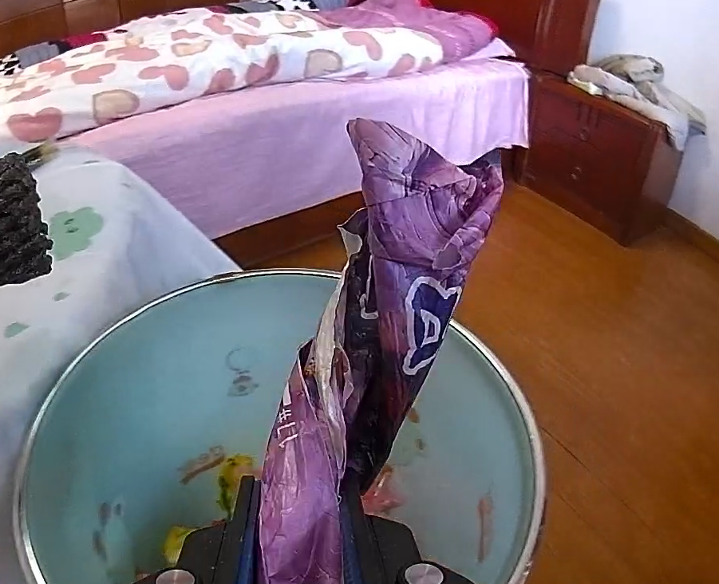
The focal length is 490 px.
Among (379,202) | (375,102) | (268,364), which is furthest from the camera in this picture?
(375,102)

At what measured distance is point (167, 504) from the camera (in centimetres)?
28.5

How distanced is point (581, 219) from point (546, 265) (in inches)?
16.40

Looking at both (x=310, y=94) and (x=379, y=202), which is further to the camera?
(x=310, y=94)

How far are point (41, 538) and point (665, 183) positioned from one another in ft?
6.363

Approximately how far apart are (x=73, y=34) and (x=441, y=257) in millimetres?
3606

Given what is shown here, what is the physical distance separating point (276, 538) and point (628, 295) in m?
1.515

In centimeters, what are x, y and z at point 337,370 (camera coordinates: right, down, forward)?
(-0.5, 1.8, 11.2)

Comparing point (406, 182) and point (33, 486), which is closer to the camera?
point (406, 182)

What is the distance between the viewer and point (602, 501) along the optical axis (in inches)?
31.69

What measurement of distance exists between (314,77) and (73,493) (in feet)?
4.035

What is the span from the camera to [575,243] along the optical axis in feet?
5.084

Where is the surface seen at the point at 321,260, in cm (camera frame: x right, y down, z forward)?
(-10.0, -8.6, 133.7)

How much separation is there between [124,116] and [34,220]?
1.000 meters

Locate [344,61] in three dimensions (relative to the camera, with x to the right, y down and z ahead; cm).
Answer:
(-2.2, -62.4, 122.7)

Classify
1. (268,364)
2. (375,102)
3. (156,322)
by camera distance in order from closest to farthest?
(156,322), (268,364), (375,102)

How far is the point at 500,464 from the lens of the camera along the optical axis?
8.05 inches

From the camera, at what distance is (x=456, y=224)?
0.371 ft

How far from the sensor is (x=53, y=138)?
0.875 m

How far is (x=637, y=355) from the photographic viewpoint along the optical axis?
114.1cm

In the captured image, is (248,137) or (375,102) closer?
(248,137)

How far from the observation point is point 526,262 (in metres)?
1.429

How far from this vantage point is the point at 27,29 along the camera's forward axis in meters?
2.375
